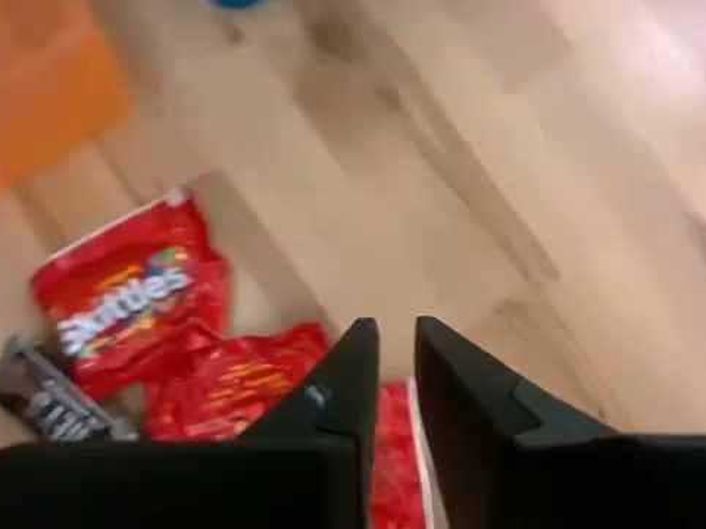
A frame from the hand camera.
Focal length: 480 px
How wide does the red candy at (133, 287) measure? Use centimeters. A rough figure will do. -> 7 cm.
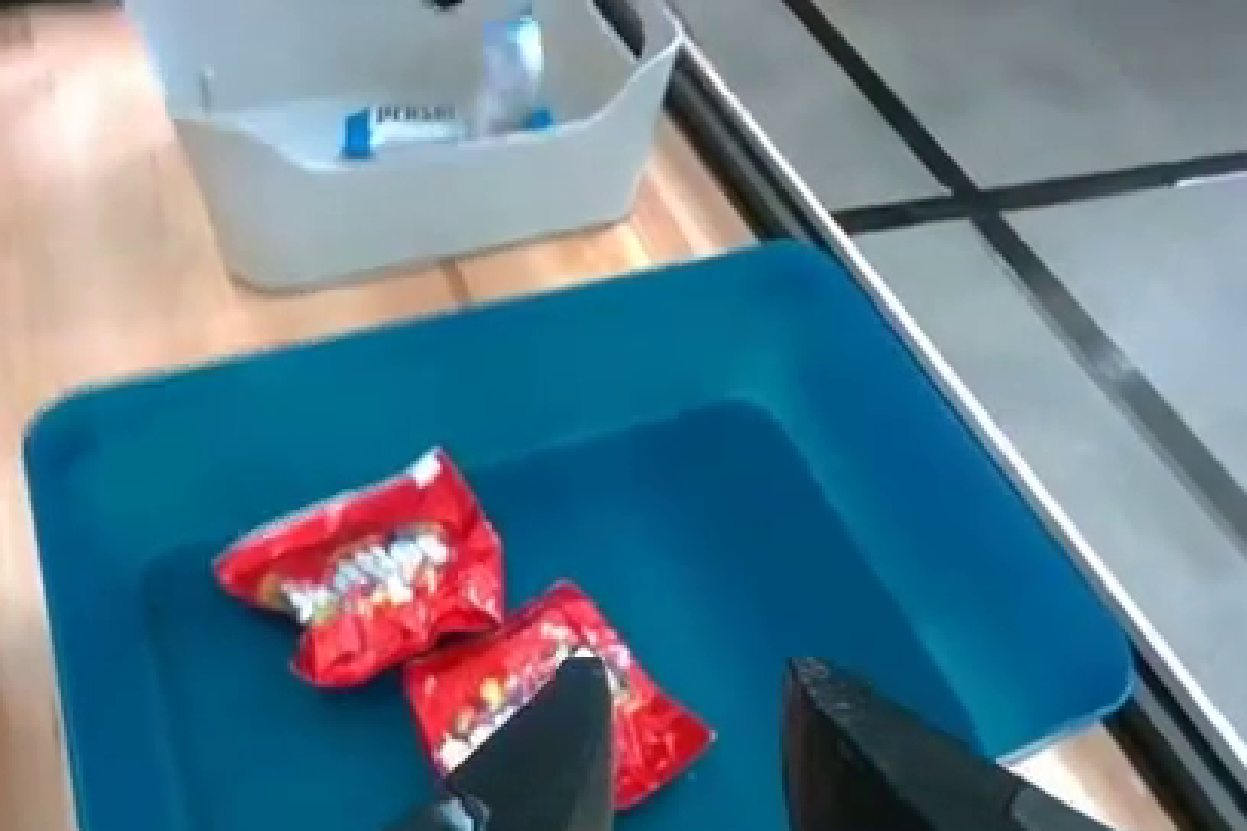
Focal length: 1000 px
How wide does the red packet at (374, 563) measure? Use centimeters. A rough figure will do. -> 7 cm.
